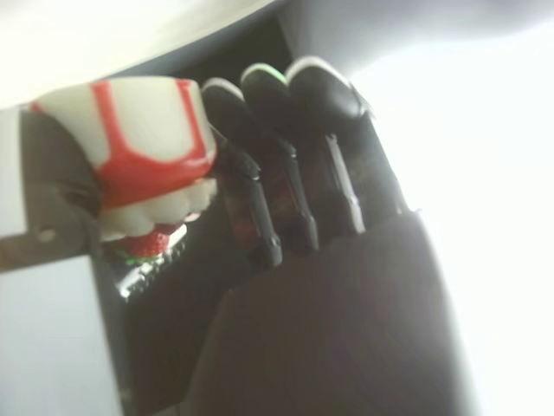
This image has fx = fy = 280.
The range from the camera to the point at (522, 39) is 0.204 metres.
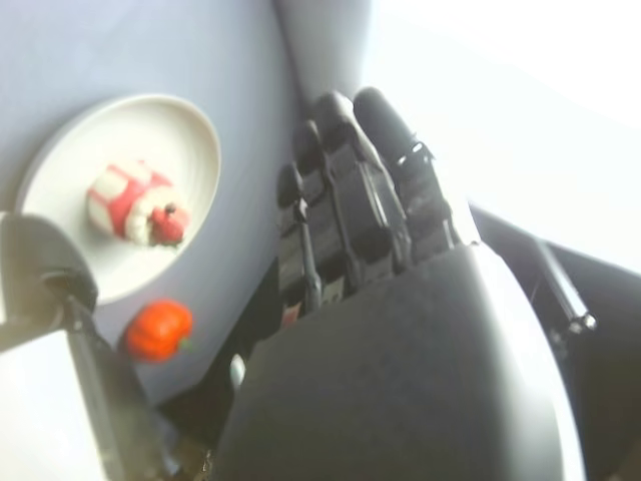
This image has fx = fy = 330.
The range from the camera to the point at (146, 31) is 0.255 metres.
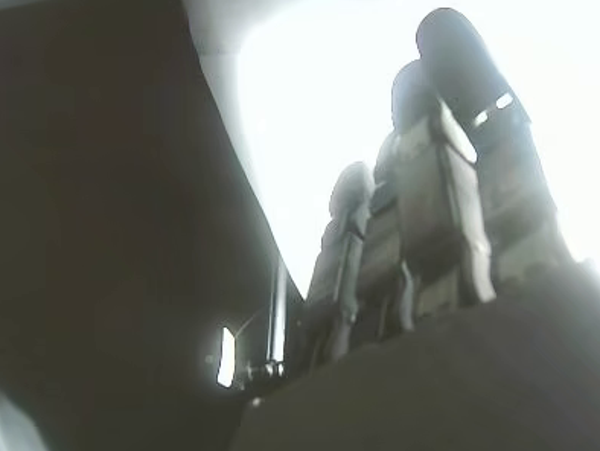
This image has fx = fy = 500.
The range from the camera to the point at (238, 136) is 0.671 metres.
